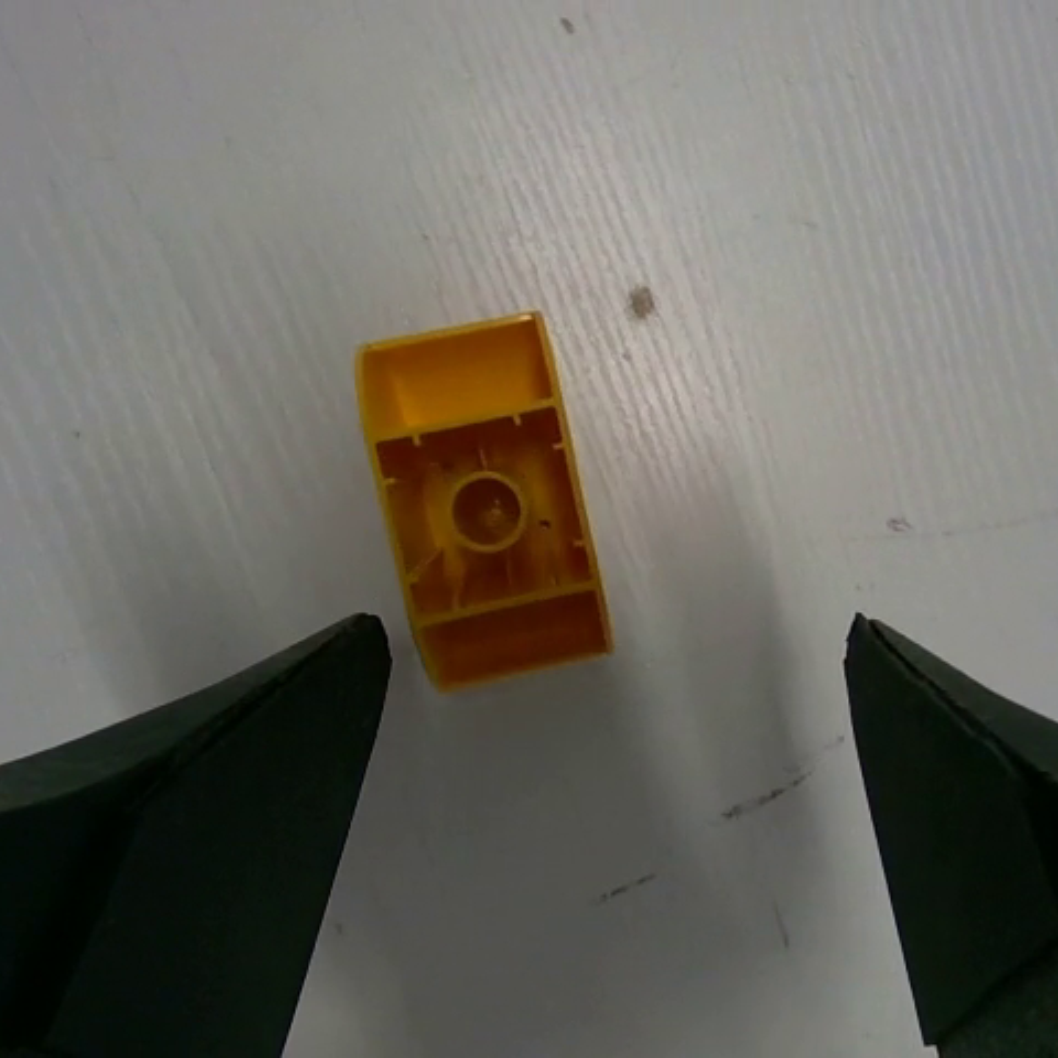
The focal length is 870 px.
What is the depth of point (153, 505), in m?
0.168
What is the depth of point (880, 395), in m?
0.185
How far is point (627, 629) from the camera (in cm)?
18.4
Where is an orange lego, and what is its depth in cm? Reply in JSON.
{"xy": [461, 406], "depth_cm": 14.4}
